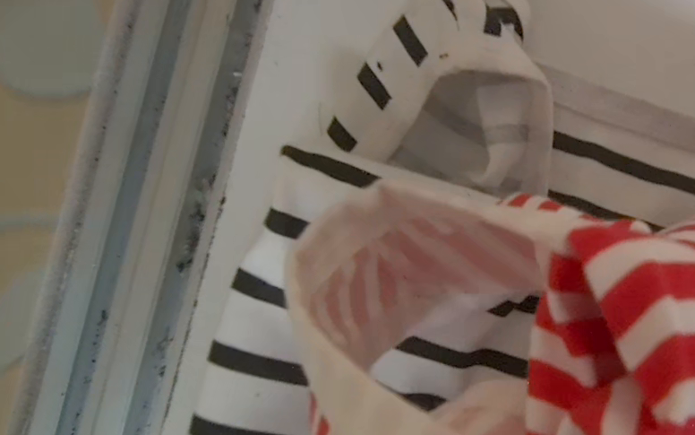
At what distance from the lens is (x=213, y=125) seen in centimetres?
23.4

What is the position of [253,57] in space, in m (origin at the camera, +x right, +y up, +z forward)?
(-0.026, 0.047, 0.222)

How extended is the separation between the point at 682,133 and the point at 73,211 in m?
0.231

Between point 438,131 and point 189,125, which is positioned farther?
point 189,125

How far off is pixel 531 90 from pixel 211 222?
0.114m

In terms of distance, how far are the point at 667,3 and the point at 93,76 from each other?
0.703 ft

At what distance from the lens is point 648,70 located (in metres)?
0.187

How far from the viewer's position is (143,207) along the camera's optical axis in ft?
0.869

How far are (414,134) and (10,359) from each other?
0.179 metres

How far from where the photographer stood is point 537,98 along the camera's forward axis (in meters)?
0.175

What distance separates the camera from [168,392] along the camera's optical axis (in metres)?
0.229

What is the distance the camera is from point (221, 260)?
0.219 m

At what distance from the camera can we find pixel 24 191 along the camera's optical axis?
0.260 meters

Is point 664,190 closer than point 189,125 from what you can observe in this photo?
Yes

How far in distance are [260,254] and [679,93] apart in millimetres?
139

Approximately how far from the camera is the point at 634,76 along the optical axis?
0.615 ft

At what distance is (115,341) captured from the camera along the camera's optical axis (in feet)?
0.869

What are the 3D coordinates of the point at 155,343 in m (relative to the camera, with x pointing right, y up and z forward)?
(-0.061, -0.042, 0.236)

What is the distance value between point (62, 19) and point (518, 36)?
15.8 cm

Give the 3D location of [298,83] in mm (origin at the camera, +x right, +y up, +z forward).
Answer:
(-12, 40, 217)
